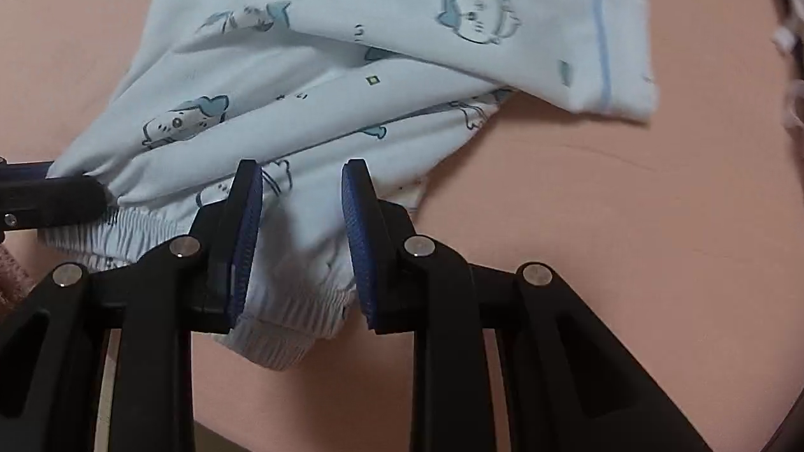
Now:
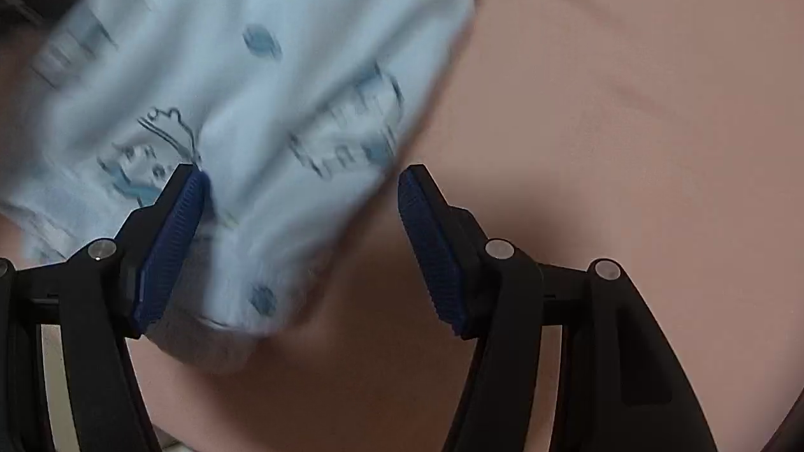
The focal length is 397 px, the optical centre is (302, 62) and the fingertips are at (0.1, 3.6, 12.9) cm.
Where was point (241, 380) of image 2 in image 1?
[313, 391]
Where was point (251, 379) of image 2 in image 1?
[323, 390]
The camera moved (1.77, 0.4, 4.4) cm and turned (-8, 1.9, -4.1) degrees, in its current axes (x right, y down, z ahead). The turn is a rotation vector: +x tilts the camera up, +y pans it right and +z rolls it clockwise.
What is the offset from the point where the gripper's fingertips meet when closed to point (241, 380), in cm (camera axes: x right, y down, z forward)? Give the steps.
Match in image 1: (313, 391)
Lens distortion: too large to triangulate
Estimated depth ~ 12.4 cm
Right of the camera ~ -2.5 cm
Down from the camera ~ 13.2 cm
Offset = (right, down, depth) - fingertips = (-2.5, 13.2, 12.4) - (0.1, 3.6, 12.9) = (-2.6, 9.6, -0.5) cm
Between the fingers? no
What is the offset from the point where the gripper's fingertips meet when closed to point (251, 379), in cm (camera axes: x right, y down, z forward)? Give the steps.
Match in image 1: (323, 390)
Lens distortion: too large to triangulate
Estimated depth ~ 12.3 cm
Right of the camera ~ -2.1 cm
Down from the camera ~ 13.0 cm
Offset = (right, down, depth) - fingertips = (-2.1, 13.0, 12.3) - (0.1, 3.6, 12.9) = (-2.2, 9.4, -0.6) cm
Between the fingers? no
